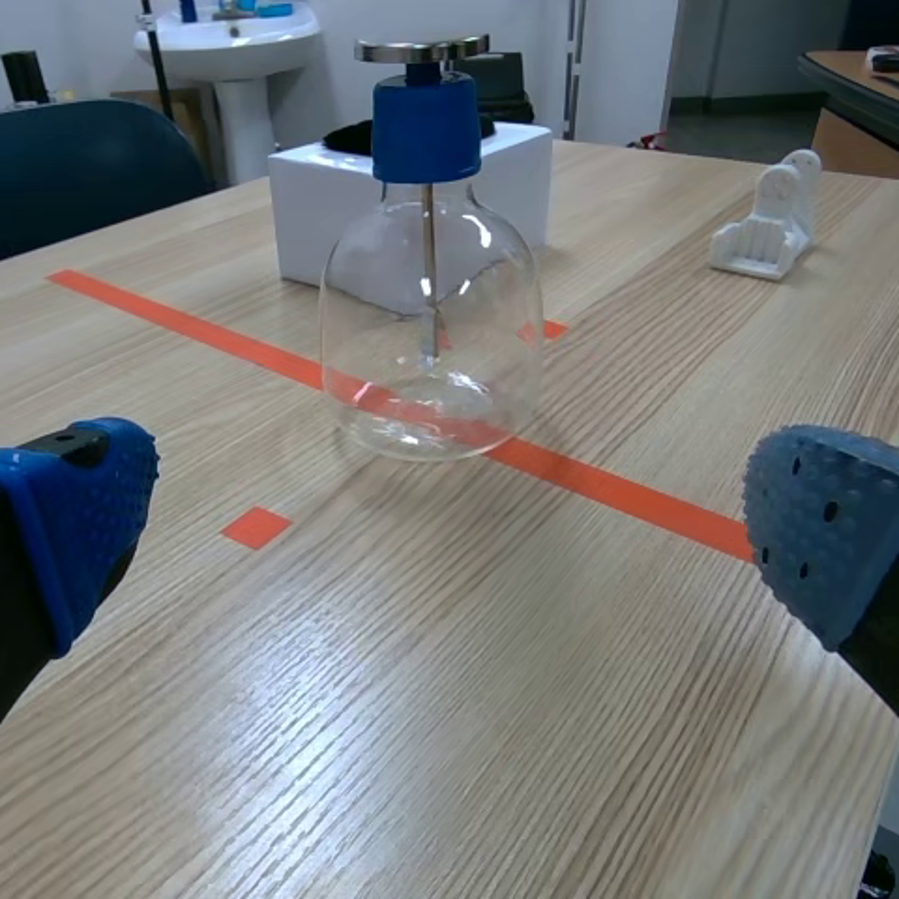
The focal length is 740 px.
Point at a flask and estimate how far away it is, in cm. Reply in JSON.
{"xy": [429, 309], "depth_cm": 27.4}
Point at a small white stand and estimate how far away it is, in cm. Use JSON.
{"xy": [774, 221], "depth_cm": 45.3}
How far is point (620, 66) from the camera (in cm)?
246.1
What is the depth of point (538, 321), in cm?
29.8
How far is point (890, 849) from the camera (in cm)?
17.2
